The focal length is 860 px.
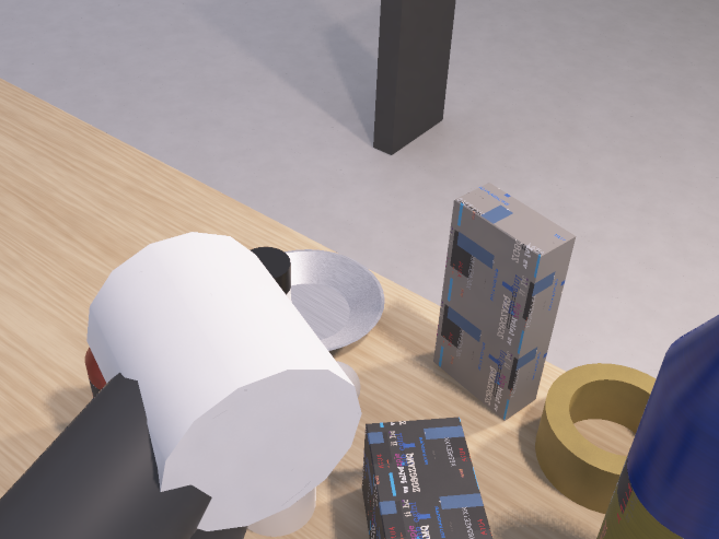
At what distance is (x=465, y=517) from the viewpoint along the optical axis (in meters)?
0.549

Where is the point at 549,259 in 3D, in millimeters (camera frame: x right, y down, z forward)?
(135, -7, 609)

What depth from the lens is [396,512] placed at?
55.1 centimetres

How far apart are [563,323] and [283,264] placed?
1473mm

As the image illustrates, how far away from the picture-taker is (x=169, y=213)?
3.000 ft

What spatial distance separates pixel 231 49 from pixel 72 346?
2243 millimetres

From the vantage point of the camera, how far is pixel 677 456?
0.429 m

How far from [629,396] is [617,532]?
0.209 metres

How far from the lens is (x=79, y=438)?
0.930 feet

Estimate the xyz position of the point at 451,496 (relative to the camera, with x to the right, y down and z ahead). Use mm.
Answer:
(60, 149, 561)

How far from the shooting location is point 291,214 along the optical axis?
2151mm

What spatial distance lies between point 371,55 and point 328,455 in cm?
265.5

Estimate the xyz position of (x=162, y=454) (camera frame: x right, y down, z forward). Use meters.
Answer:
(-0.063, 0.059, 0.273)

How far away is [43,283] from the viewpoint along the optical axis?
2.695ft

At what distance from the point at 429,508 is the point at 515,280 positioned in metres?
0.178

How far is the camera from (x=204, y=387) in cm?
27.4

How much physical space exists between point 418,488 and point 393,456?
0.030m

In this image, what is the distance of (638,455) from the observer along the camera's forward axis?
1.527 feet
